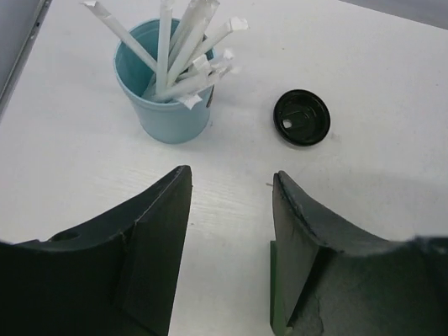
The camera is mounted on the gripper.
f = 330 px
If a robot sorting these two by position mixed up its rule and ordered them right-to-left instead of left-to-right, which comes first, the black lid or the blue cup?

The black lid.

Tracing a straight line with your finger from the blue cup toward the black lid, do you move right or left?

Right.

